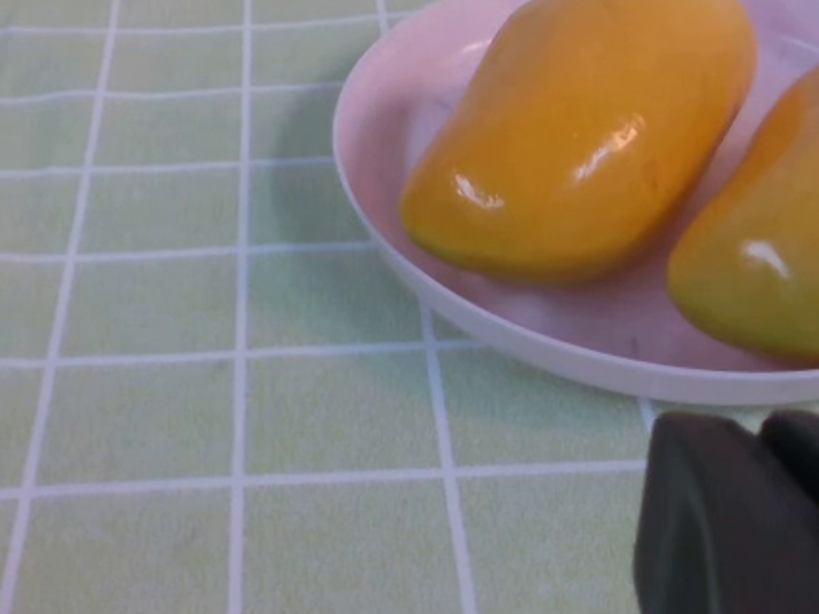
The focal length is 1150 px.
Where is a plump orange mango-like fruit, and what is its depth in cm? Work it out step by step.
Location: (601, 100)
Edge pixels: (482, 59), (691, 187)
Span in pixels = sqrt((691 - 482)**2 + (187 - 59)**2) = 245 px
Actual span ~ 6.4 cm
Distance = focal length * actual span / span in pixels = 1150 * 6.4 / 245 = 30.0 cm
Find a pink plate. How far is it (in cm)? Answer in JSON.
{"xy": [615, 335], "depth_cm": 29.1}
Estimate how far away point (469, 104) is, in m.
0.301
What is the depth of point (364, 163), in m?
0.337
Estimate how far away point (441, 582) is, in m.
0.245
